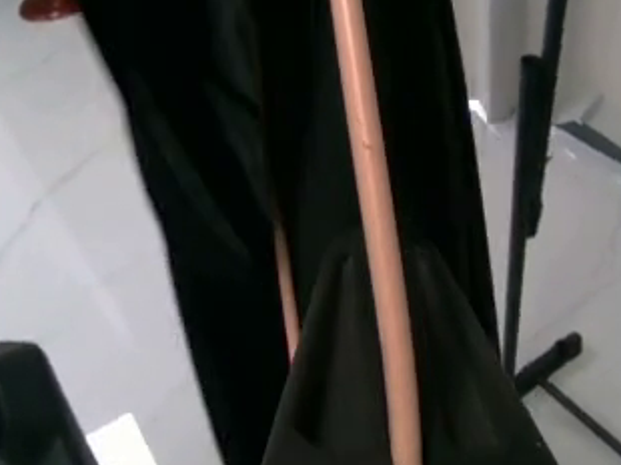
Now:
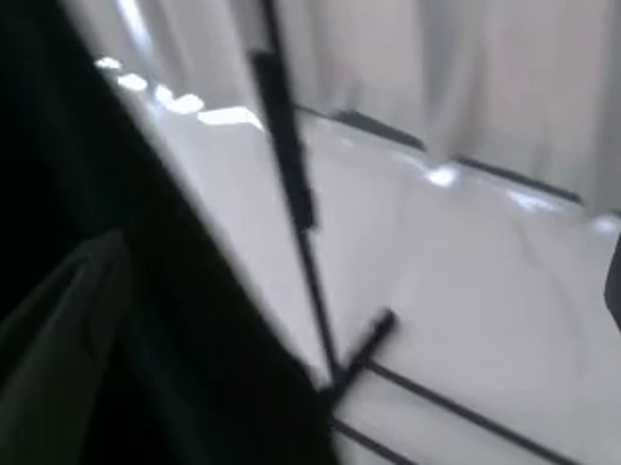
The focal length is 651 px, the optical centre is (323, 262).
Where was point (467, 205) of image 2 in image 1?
out of view
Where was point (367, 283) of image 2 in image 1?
[560, 304]
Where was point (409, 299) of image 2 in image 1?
[601, 331]
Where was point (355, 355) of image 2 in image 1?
[533, 373]
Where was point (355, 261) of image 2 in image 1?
[552, 276]
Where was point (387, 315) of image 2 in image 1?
[575, 341]
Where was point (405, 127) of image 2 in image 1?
out of view
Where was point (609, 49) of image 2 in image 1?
out of view
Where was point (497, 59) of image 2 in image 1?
out of view
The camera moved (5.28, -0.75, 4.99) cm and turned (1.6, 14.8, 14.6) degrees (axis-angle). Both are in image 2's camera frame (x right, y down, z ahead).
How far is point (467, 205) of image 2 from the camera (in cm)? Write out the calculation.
Match in image 1: out of view, so can't triangulate
Depth by eye ≈ 156.0 cm
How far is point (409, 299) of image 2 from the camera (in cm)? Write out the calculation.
Match in image 1: (601, 331)
Lens distortion: small
With the camera's turn undone = (601, 331) rotated by (-1.6, -14.8, -14.6) degrees = (430, 297)
Parallax in x = 430 − 409 = 21 px
Pixels from centre = 430 − 323 = 107 px
Depth = (focal length × move right − pixels from centre × move ahead) ÷ parallax = (651 × 5.28 − 107 × 4.99) ÷ 21 = (3437.28 − 533.93) ÷ 21 = 2903.35 ÷ 21 = 138.3 cm
